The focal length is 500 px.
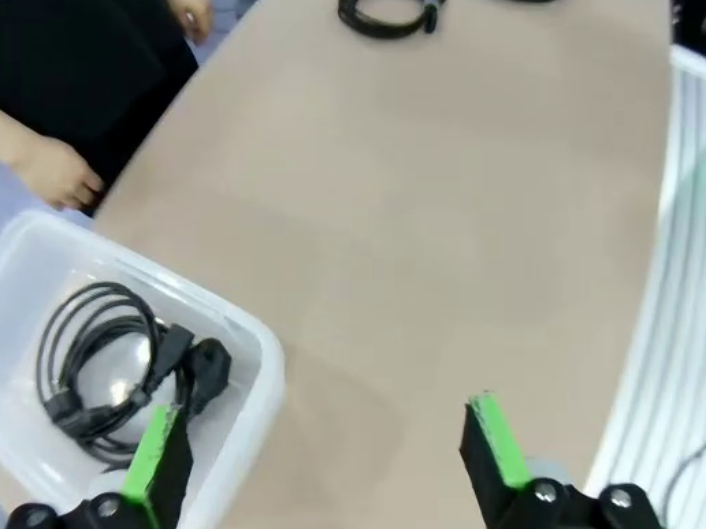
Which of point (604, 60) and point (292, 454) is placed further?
point (604, 60)

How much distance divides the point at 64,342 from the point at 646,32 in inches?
33.67

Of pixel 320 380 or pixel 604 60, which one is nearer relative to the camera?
pixel 320 380

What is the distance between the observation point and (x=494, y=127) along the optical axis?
528mm

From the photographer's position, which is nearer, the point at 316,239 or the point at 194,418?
the point at 194,418

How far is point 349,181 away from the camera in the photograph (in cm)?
51.9

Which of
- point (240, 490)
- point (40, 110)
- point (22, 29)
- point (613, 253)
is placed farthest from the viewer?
point (40, 110)

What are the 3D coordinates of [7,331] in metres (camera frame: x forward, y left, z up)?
(0.436, 0.367, -0.068)

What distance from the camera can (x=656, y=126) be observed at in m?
0.51

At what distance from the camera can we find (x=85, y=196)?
2.203ft

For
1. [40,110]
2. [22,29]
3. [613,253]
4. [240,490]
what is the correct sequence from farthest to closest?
1. [40,110]
2. [22,29]
3. [613,253]
4. [240,490]

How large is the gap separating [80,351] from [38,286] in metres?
0.10

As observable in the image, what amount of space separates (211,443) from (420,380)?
0.20 m

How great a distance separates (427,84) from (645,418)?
1.586 feet

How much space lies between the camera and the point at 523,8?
0.61 meters

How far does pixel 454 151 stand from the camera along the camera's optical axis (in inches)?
20.49

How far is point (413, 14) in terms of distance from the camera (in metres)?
0.62

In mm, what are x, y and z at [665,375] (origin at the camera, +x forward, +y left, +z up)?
(530, -397, -134)

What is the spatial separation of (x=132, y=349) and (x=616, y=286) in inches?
19.07

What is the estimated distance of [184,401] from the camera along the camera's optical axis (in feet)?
1.32

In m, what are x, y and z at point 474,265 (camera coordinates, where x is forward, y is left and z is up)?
(0.464, -0.115, -0.001)

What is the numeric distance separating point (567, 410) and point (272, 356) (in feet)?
0.86

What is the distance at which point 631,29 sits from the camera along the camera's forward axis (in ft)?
1.90
